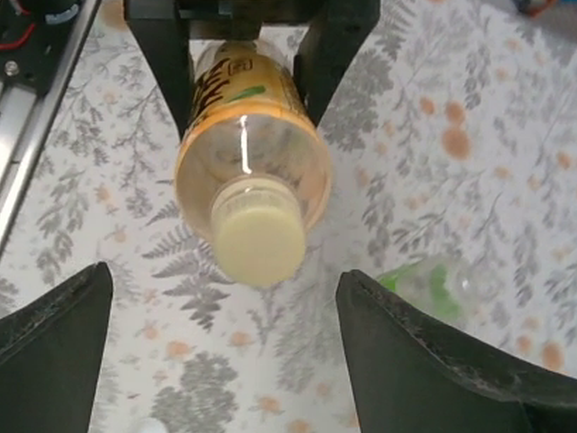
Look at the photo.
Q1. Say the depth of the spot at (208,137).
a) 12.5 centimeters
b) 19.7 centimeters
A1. b

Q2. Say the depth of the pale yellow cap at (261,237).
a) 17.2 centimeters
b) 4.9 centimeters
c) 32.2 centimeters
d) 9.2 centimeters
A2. a

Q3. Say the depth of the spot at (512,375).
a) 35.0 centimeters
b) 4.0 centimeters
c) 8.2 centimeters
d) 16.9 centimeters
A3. c

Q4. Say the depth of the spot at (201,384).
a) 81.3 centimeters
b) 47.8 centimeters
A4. b

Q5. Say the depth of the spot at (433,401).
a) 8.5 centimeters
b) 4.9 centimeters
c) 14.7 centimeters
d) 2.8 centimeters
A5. a

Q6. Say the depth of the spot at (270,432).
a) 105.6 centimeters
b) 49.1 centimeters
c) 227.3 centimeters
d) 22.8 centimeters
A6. b

